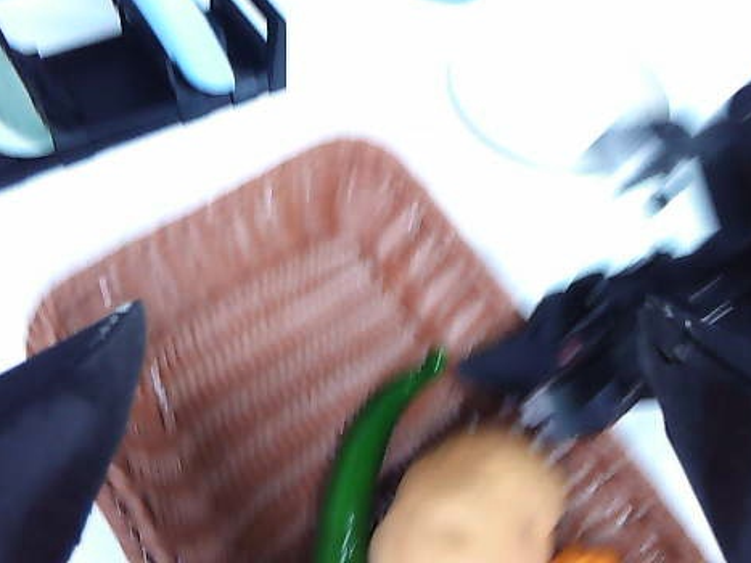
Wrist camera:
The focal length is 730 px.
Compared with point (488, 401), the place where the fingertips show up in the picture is higher.
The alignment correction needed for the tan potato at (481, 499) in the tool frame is 39mm right and 178mm down.
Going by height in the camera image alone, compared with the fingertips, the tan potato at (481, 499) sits lower.
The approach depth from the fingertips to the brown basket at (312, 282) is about 333mm.
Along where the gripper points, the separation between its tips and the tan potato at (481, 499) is 142mm.
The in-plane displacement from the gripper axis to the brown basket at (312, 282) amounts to 57mm left and 173mm down.
